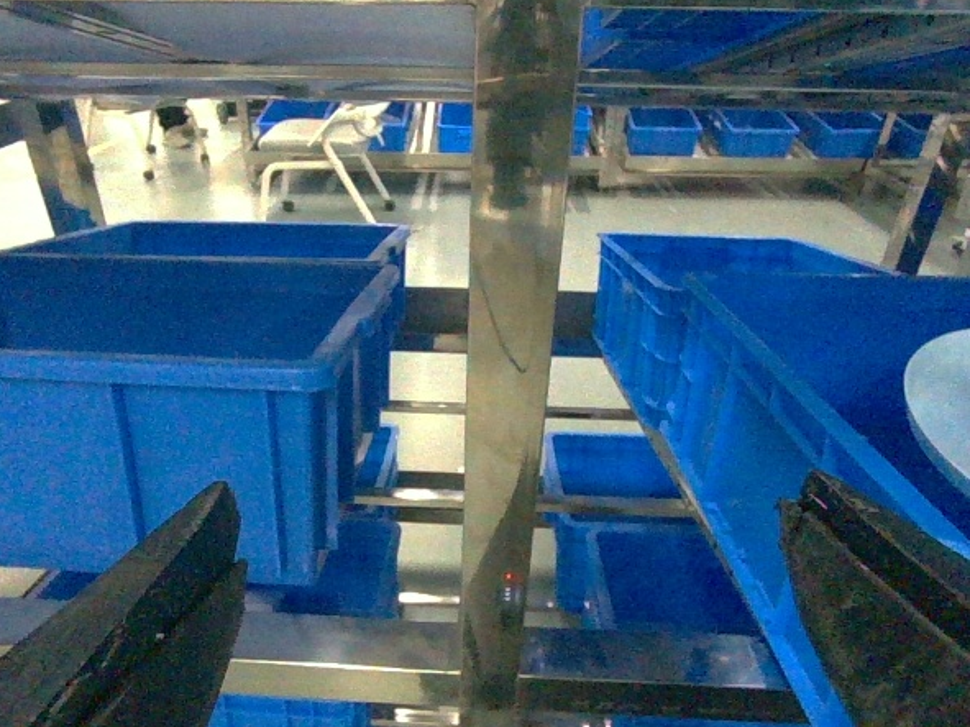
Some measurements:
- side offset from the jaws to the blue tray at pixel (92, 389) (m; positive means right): -0.235
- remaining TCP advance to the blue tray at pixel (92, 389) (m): 0.268
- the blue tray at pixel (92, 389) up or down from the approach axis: down
